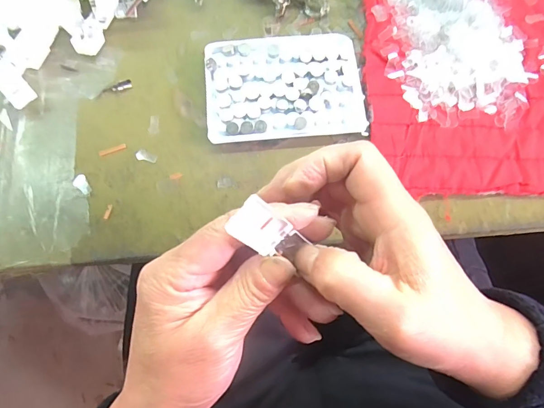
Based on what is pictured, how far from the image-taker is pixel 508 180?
0.29 meters

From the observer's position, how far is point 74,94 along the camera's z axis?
315mm

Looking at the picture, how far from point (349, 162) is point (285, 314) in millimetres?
89

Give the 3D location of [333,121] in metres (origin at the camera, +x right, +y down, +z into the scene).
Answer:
(0.051, -0.069, 0.303)

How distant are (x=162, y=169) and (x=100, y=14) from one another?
0.544ft

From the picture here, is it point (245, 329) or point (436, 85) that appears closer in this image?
point (245, 329)

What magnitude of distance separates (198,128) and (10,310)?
100.1cm

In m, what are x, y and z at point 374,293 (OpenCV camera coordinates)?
(0.043, 0.037, 0.151)

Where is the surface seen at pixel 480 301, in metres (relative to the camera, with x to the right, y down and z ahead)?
(0.101, 0.047, 0.175)

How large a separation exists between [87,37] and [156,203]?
17.1cm

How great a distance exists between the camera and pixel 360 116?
0.30 meters

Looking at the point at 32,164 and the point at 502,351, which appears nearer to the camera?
the point at 502,351

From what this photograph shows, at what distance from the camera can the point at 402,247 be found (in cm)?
15.6

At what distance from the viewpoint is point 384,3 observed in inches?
13.13

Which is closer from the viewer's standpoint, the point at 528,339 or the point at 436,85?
the point at 528,339

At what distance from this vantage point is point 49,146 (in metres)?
0.30

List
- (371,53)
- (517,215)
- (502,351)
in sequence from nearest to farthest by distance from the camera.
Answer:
(502,351) < (517,215) < (371,53)

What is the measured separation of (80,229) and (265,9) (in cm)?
25.6

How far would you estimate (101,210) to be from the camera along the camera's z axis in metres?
0.28

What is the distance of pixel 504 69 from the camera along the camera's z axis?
12.35 inches

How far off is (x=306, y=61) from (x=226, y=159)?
11.1cm

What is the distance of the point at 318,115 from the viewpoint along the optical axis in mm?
301

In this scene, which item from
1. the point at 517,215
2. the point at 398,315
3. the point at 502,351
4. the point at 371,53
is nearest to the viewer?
the point at 398,315
